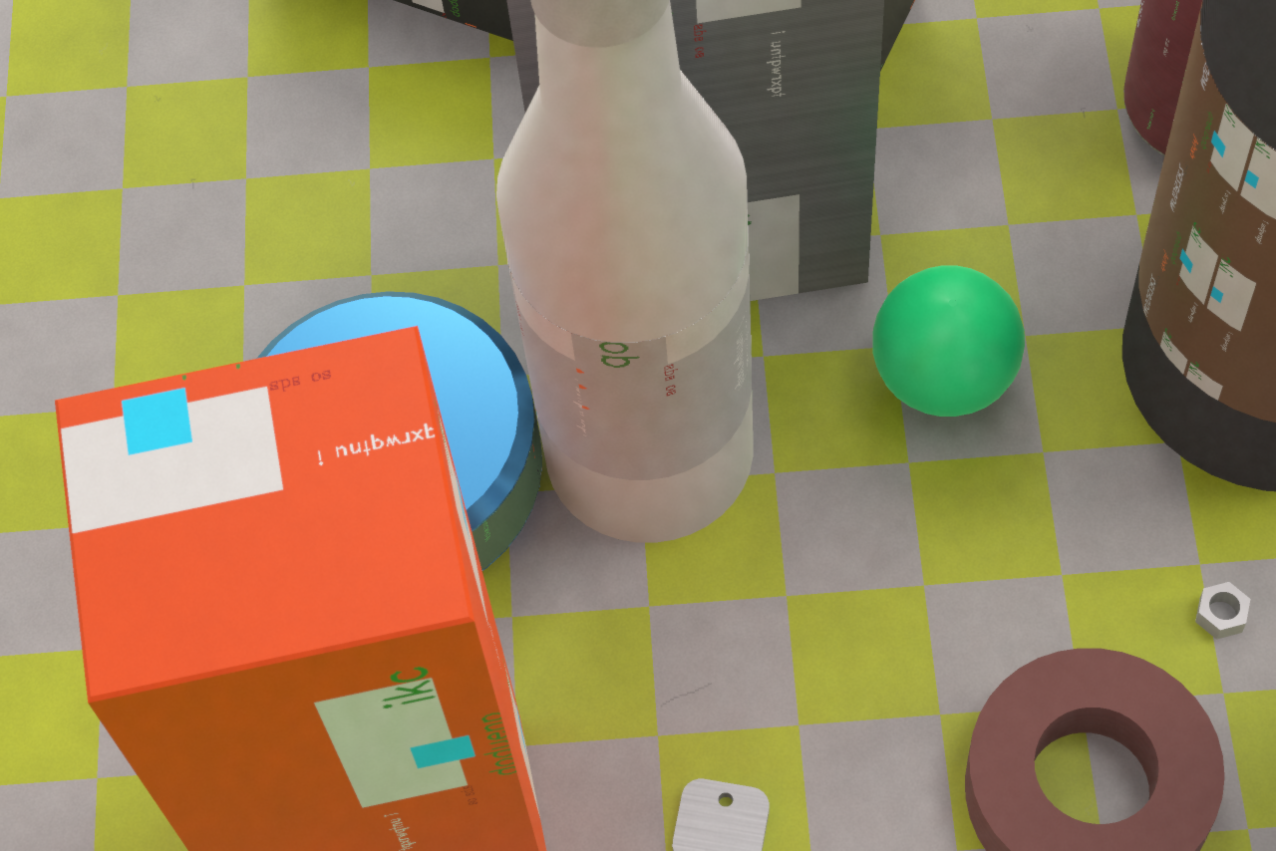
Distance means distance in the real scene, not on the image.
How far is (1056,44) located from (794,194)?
0.134 metres

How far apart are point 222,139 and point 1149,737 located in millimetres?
338

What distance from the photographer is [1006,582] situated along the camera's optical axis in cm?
69.3

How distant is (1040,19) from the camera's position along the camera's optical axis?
0.781 meters

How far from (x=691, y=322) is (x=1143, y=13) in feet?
0.655

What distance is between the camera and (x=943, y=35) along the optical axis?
2.559ft

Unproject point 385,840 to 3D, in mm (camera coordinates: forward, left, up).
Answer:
(554, 56, -92)

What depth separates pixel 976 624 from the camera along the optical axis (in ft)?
2.256

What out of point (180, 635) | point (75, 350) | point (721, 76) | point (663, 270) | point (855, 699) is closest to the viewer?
point (180, 635)

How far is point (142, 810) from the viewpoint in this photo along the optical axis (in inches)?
26.58

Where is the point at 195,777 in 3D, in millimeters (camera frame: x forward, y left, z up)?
(500, 89, -71)

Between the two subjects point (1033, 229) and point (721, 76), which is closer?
point (721, 76)

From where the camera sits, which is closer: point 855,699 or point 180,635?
point 180,635

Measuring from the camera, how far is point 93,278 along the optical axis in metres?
0.755

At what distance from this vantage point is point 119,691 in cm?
45.8

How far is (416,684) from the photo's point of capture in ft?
1.579

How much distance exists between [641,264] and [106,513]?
0.505ft
